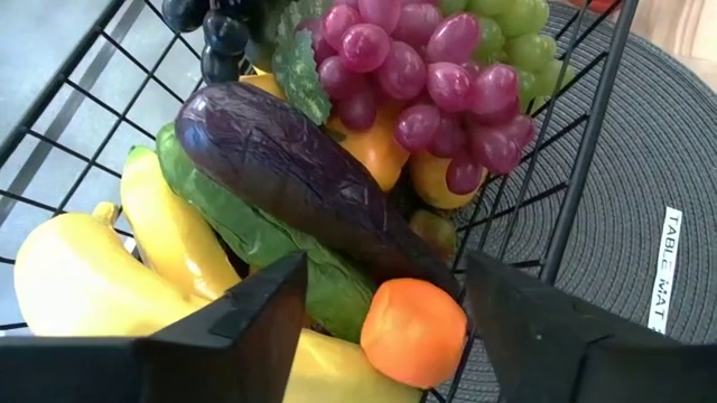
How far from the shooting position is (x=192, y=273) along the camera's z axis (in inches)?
6.33

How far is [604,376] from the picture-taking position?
55 mm

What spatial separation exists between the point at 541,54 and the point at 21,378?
0.660 ft

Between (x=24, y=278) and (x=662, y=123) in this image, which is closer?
(x=24, y=278)

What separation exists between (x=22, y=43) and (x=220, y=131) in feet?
6.939

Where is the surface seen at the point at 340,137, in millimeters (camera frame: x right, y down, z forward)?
(-9, -31, 163)

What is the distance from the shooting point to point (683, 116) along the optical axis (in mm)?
243

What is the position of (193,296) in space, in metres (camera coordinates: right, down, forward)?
(-0.062, 0.034, 0.133)

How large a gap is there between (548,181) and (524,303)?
0.194 meters

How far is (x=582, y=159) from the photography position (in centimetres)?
11.9

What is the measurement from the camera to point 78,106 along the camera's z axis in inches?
55.62

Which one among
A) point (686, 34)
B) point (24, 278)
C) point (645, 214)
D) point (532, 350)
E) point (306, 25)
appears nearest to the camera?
point (532, 350)

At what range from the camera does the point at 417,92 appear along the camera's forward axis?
0.473 feet

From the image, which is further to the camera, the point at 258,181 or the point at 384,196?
the point at 384,196

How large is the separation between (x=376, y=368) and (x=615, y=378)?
0.326 feet

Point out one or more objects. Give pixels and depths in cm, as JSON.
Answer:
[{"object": "orange mango", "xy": [415, 334], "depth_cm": 13.3}, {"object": "eggplant", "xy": [303, 184], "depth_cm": 13.5}, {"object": "green cucumber", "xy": [263, 228], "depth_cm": 15.7}]

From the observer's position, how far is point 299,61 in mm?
151

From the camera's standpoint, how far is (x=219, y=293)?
6.32 inches
